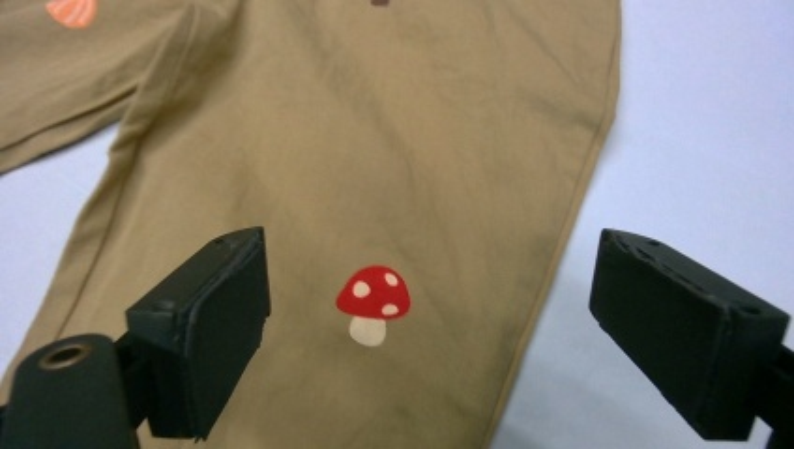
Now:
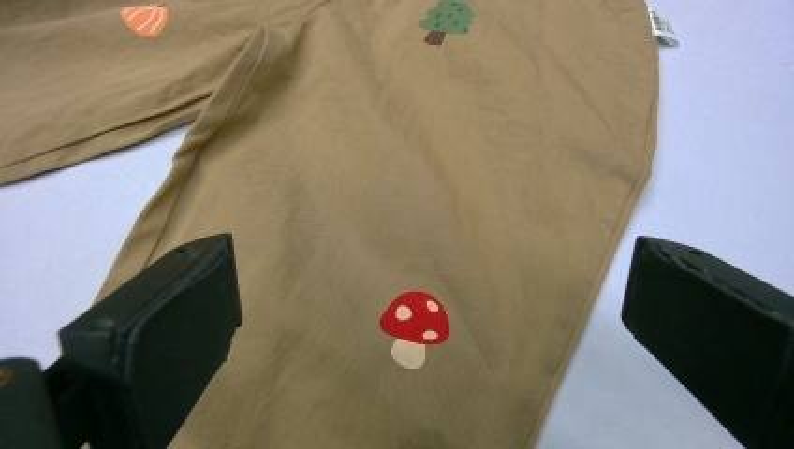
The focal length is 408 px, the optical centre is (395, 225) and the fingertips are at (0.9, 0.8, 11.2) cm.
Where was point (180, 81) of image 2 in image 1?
[114, 70]
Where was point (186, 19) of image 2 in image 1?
[116, 6]
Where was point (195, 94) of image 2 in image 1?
[132, 83]
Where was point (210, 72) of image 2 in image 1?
[146, 57]
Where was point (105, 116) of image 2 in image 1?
[38, 116]
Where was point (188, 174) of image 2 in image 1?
[129, 168]
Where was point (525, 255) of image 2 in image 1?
[485, 217]
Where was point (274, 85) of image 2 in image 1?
[214, 65]
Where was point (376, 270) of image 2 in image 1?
[331, 247]
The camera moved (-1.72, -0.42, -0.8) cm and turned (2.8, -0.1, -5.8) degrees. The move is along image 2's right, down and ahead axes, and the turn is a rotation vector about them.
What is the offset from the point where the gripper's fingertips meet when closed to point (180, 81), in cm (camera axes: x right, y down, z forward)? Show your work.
In image 1: (114, 70)
Lens distortion: small
Without the rotation = (114, 70) rotated by (-2.8, 0.1, 5.8) degrees = (136, 66)
Disparity in x = 136 - 180 = -44 px
Pixels from centre = 136 - 395 = -259 px
Depth = (focal length × move right - pixels from centre × move ahead) / disparity = (408 × (-1.72) - (-259) × (-0.8)) / (-44) = (-701.76 - 207.2) / (-44) = -908.96 / (-44) = 20.7 cm
Right of the camera = (x - centre x) × depth / focal length = (180 - 395) × 20.7 / 408 = -10.9 cm
Down from the camera = (y - centre y) × depth / focal length = (81 - 225) × 20.7 / 408 = -7.3 cm
From the fingertips = (right, down, depth) - fingertips = (-10.9, -7.3, 20.7) - (0.9, 0.8, 11.2) = (-11.8, -8.1, 9.5) cm
Between the fingers? no
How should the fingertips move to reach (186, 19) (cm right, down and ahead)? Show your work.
In image 1: (116, 6)
Lens distortion: small
Without the rotation = (116, 6) rotated by (-2.8, 0.1, 5.8) degrees = (146, 5)
Disparity in x = 146 - 186 = -40 px
Pixels from centre = 146 - 395 = -249 px
Depth = (focal length × move right - pixels from centre × move ahead) / disparity = (408 × (-1.72) - (-249) × (-0.8)) / (-40) = (-701.76 - 199.2) / (-40) = -900.96 / (-40) = 22.5 cm
Right of the camera ≈ -11.7 cm
Down from the camera ≈ -11.5 cm
From the fingertips = (right, down, depth) - fingertips = (-11.7, -11.5, 22.5) - (0.9, 0.8, 11.2) = (-12.6, -12.3, 11.3) cm
Between the fingers? no
